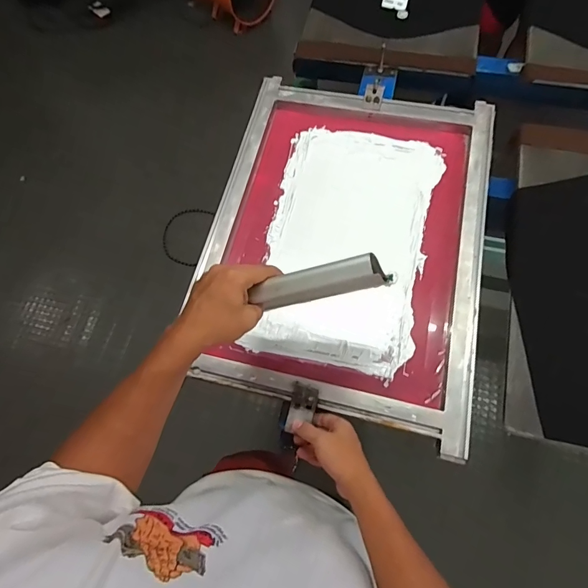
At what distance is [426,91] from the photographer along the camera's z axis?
0.912 meters

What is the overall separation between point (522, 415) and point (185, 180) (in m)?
1.677

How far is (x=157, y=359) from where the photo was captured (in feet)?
1.353

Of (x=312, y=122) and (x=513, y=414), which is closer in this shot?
(x=513, y=414)

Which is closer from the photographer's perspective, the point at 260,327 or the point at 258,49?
the point at 260,327

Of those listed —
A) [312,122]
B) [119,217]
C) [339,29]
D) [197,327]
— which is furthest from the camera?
[119,217]

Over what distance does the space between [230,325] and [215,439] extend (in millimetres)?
789

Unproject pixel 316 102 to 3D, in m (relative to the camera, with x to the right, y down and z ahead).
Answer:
(0.048, -0.403, 0.847)

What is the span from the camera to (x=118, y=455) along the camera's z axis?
39.1 cm

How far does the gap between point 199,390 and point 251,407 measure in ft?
1.449

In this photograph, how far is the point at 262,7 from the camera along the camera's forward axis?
2.138 m

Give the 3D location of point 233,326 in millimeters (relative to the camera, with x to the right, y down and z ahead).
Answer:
(-66, 36, 438)

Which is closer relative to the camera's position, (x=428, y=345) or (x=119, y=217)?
(x=428, y=345)

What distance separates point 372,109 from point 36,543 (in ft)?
2.774

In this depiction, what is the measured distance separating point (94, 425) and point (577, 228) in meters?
0.805

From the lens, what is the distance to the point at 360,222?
760mm

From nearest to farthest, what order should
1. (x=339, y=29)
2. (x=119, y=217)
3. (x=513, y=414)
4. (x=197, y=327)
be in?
1. (x=197, y=327)
2. (x=513, y=414)
3. (x=339, y=29)
4. (x=119, y=217)

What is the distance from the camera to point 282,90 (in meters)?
0.853

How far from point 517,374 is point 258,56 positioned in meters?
2.324

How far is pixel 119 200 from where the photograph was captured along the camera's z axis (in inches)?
69.21

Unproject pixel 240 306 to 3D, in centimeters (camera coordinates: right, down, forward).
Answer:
(-5.8, 1.3, 43.6)

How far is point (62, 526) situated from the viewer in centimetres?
26.0

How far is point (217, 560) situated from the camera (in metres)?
0.299
